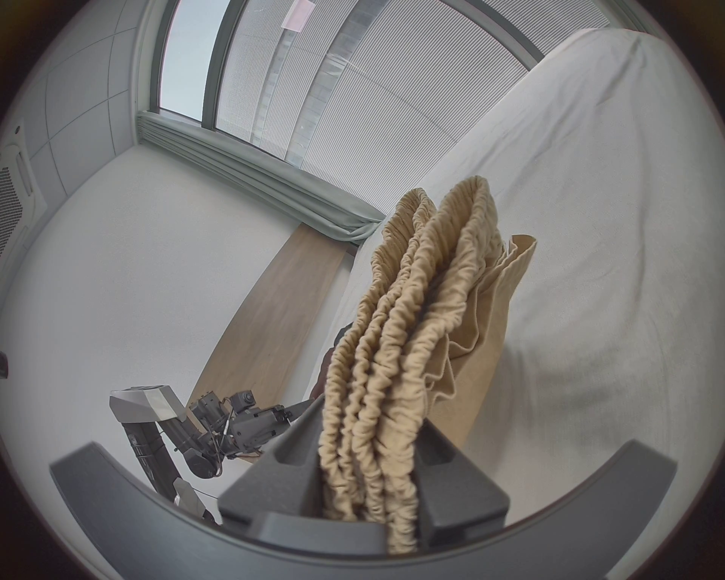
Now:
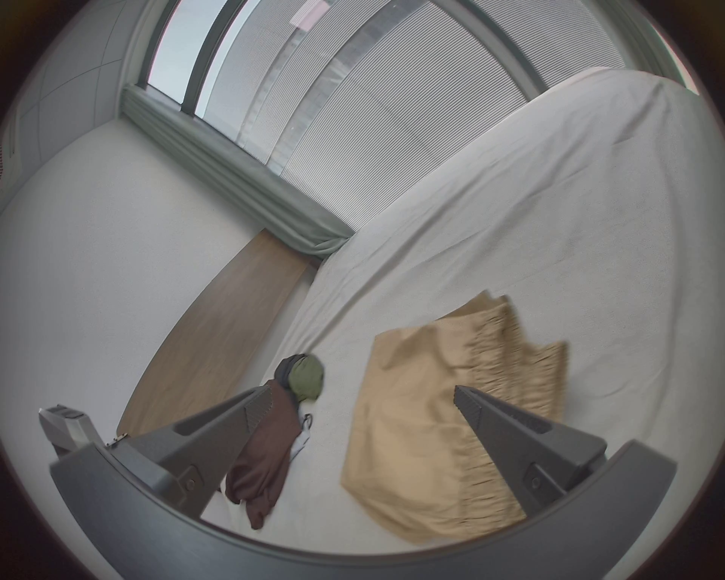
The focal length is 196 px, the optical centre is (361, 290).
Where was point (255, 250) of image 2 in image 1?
[296, 243]
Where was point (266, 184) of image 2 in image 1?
[297, 182]
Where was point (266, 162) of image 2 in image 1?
[293, 162]
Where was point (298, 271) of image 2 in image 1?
[338, 258]
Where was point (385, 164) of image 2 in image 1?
[405, 147]
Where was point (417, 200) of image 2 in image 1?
[442, 176]
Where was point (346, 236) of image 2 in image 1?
[378, 220]
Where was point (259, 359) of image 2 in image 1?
[312, 340]
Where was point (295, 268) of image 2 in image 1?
[335, 256]
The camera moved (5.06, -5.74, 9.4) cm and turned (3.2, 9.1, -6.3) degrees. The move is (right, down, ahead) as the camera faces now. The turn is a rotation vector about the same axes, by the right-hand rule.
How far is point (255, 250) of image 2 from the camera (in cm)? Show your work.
Match in image 1: (296, 243)
Lens distortion: too large to triangulate
Depth: about 110.4 cm
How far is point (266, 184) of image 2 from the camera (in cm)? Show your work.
Match in image 1: (297, 182)
Lens distortion: too large to triangulate
Depth: about 100.4 cm
